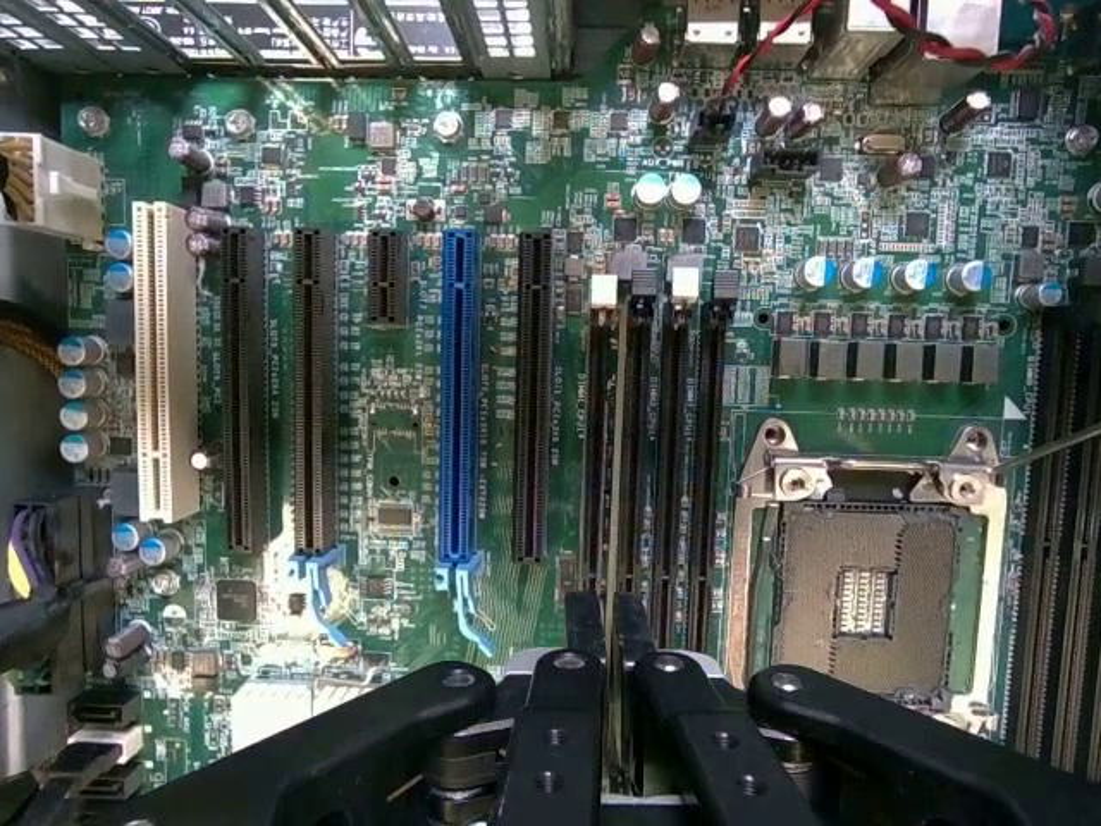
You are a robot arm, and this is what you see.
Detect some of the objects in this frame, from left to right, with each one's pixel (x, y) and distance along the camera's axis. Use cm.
1. white plastic connector: [54, 188], 16.8 cm
2. silver capacitor: [76, 415], 18.6 cm
3. white plastic connector: [129, 740], 19.7 cm
4. silver capacitor: [136, 634], 19.5 cm
5. white expansion slot: [166, 324], 17.7 cm
6. silver capacitor: [167, 544], 19.0 cm
7. silver capacitor: [198, 160], 18.2 cm
8. black expansion slot: [243, 303], 18.0 cm
9. black expansion slot: [313, 250], 17.7 cm
10. black expansion slot: [387, 267], 18.1 cm
11. blue expansion slot: [458, 561], 18.5 cm
12. green motherboard: [530, 345], 18.1 cm
13. black expansion slot: [535, 291], 18.0 cm
14. black memory slot: [601, 327], 18.3 cm
15. white plastic connector: [602, 286], 17.1 cm
16. black memory slot: [639, 336], 18.3 cm
17. black memory slot: [670, 434], 18.6 cm
18. black memory slot: [718, 315], 17.5 cm
19. silver capacitor: [776, 110], 17.0 cm
20. silver capacitor: [967, 279], 17.5 cm

